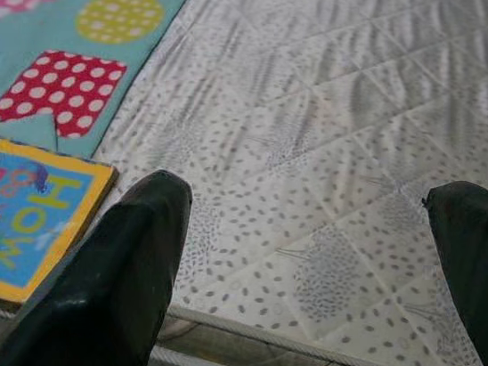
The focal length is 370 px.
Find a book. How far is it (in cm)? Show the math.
Pixel: (35, 219)
Edge pixels: (16, 302), (55, 154)
Apparent size = sqrt((55 - 16)**2 + (302 - 154)**2) = 153 px
Actual size ~ 17.0 cm
Depth = focal length * actual size / apparent size = 370 * 17.0 / 153 = 41.1 cm
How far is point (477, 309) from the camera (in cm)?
7.8
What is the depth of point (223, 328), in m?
0.362
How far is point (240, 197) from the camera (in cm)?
43.6
